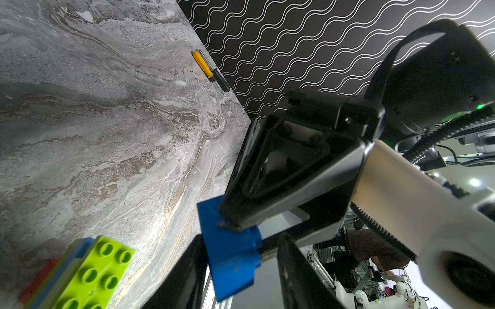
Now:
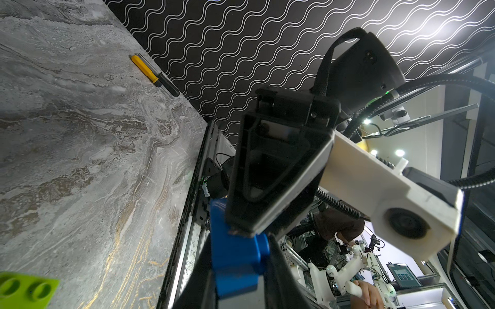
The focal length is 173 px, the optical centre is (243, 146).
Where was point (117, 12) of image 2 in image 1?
[185, 10]
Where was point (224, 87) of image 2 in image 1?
[273, 87]
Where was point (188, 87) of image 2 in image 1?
[237, 83]
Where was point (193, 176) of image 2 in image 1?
[233, 171]
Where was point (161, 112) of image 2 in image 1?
[212, 107]
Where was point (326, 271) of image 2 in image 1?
[354, 295]
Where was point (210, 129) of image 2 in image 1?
[253, 127]
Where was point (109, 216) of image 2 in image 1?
[164, 196]
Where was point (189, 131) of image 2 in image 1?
[234, 126]
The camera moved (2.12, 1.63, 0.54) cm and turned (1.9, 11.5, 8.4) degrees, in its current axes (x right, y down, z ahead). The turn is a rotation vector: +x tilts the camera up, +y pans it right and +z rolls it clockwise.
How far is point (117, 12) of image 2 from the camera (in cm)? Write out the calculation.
Same point in image 1: (185, 10)
Lens distortion: small, but non-square pixels can throw off triangulation
Depth by eye: about 51.9 cm
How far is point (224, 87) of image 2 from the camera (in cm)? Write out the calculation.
Same point in image 1: (273, 87)
Lens distortion: small
With the camera's turn undone = (273, 87) rotated by (-1.9, -11.5, -8.4) degrees = (230, 93)
Parallax in x = 230 - 224 = 6 px, too small to triangulate
Depth by eye: about 63.4 cm
